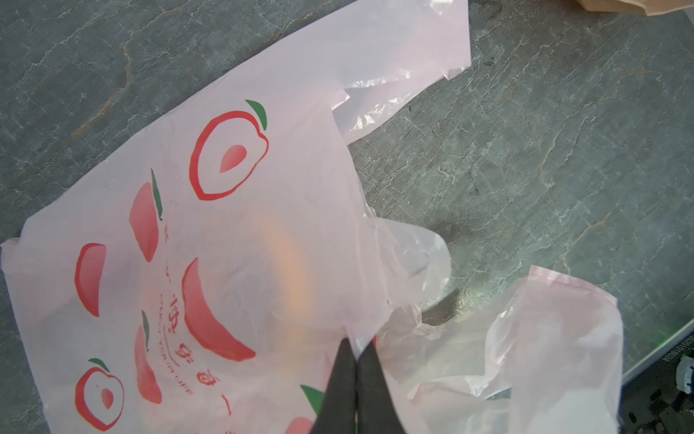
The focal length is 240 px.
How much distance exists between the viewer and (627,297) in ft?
0.894

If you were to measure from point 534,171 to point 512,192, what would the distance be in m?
0.037

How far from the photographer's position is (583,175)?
28.3 cm

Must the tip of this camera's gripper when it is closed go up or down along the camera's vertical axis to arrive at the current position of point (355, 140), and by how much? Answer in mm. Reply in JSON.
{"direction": "up", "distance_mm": 128}

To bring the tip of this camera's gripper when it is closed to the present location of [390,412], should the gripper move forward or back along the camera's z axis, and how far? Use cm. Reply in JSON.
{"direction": "back", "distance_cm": 3.1}

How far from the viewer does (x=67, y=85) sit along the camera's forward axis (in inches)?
10.39

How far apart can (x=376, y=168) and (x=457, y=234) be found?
0.114 metres

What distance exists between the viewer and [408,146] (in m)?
0.276

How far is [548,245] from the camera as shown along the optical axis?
0.274m

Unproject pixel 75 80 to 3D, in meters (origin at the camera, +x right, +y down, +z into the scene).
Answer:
(-0.299, -0.137, 0.265)

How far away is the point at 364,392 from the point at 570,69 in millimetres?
406

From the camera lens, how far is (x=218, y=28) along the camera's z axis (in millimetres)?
277

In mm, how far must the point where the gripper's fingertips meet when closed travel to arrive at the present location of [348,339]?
7

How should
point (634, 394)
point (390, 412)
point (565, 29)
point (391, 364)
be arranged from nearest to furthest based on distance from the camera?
point (390, 412) → point (391, 364) → point (634, 394) → point (565, 29)

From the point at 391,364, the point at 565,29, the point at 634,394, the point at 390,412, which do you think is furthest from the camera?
the point at 565,29

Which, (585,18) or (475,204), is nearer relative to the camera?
(475,204)

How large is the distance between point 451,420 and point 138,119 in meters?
0.412

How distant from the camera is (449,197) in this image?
0.897 ft

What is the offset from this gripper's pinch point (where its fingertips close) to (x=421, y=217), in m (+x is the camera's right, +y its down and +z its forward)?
(0.081, -0.047, 0.176)

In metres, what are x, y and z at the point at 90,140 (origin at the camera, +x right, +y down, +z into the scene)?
(-0.277, -0.074, 0.260)

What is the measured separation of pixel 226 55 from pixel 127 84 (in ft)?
0.366

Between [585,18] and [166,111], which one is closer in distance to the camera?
[166,111]

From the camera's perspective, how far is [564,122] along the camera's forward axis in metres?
0.288

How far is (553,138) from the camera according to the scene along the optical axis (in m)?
0.285

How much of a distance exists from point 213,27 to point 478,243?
0.376 meters

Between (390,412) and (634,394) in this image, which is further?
(634,394)

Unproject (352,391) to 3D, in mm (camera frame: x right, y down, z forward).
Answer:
(1, 47, 68)
